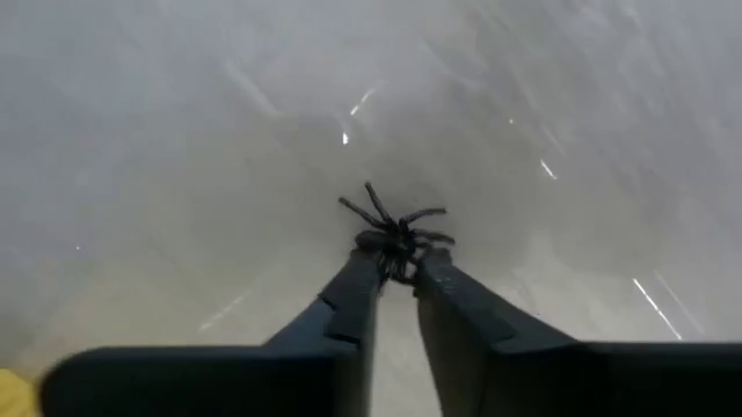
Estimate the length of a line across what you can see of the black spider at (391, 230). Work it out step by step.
Actual size ≈ 1.9 cm
Endpoints: (363, 249), (425, 208)
Apparent size = sqrt((425 - 363)^2 + (249 - 208)^2) = 74 px
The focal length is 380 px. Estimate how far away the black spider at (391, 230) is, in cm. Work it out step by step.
Distance = focal length * actual size / apparent size = 380 * 1.9 / 74 = 9.8 cm
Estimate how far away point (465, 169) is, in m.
0.092
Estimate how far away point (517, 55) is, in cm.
8.2
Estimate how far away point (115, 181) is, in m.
0.108
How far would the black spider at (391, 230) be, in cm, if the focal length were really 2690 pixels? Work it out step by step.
Distance = focal length * actual size / apparent size = 2690 * 1.9 / 74 = 69.1 cm
